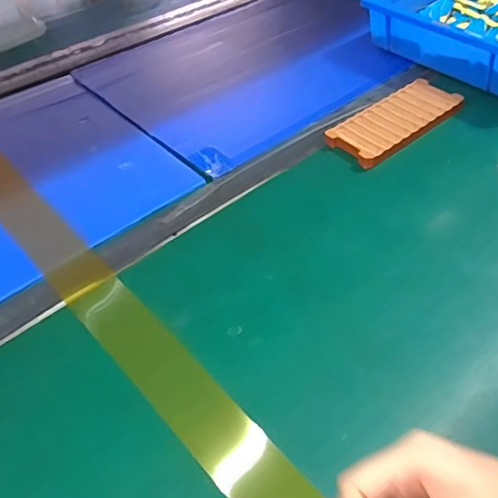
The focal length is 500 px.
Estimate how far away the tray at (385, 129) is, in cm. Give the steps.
Edge pixels: (348, 154), (456, 93)
Real span ≈ 15.1 cm
Span in pixels = √((456 - 348)² + (154 - 93)²) = 124 px
Distance = focal length · real span / span in pixels = 500 · 15.1 / 124 = 60.9 cm
